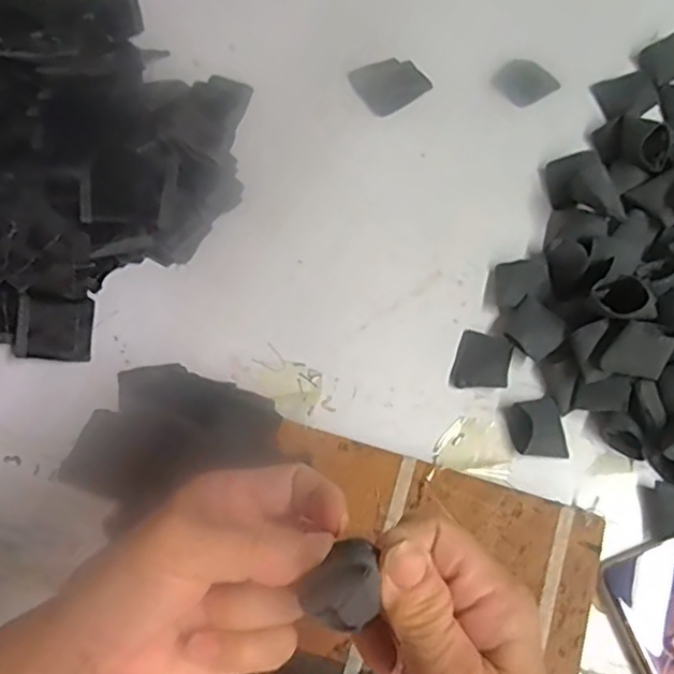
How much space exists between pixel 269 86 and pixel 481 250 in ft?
0.72

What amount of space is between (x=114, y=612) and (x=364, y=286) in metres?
0.32

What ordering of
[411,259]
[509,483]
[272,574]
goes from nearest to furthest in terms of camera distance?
1. [272,574]
2. [509,483]
3. [411,259]

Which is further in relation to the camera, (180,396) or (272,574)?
(180,396)

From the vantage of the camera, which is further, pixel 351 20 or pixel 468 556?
pixel 351 20

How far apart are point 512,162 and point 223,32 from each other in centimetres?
26.4

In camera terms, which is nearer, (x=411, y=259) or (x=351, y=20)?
(x=411, y=259)

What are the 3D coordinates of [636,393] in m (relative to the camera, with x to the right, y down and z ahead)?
(0.196, 0.037, 0.430)

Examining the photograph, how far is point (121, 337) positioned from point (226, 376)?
0.08 m

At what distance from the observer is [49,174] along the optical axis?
0.44 m

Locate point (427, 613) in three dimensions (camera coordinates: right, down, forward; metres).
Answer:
(0.030, 0.091, 0.211)

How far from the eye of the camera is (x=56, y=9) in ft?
1.79

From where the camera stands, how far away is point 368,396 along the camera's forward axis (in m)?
0.46

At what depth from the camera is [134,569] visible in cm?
21.2

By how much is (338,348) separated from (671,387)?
0.739 ft

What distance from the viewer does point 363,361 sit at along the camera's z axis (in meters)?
0.47

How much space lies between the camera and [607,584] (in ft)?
1.38

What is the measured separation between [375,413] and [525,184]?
22.0 cm

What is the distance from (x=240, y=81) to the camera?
0.55 meters

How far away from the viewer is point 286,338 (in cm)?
47.4

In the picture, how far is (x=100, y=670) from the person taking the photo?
214mm

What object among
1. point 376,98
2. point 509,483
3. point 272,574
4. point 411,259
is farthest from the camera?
point 376,98

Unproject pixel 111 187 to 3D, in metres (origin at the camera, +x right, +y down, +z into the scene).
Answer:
(-0.154, -0.101, 0.453)
